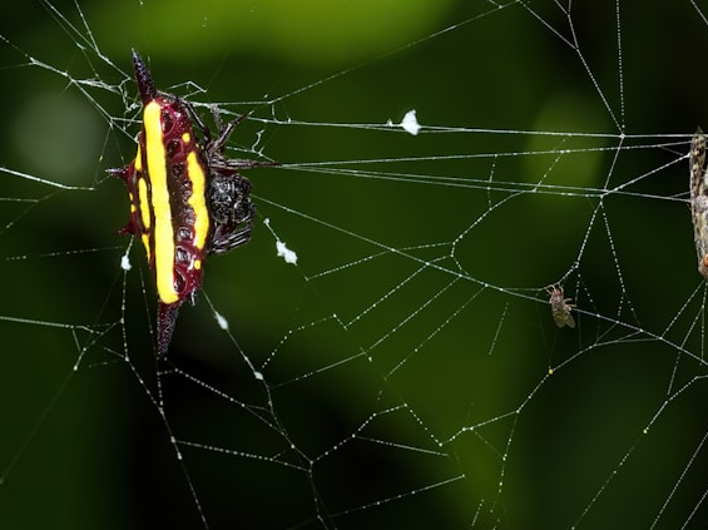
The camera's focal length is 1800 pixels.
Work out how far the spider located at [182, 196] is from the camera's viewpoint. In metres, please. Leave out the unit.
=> 0.075
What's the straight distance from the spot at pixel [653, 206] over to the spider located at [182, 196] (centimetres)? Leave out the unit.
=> 2.3
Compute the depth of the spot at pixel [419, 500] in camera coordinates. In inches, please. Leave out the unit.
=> 3.2
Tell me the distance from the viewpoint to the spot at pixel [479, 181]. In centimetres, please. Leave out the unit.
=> 8.1
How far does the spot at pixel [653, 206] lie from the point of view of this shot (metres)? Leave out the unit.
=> 0.084
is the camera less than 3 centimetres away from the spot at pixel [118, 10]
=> No.
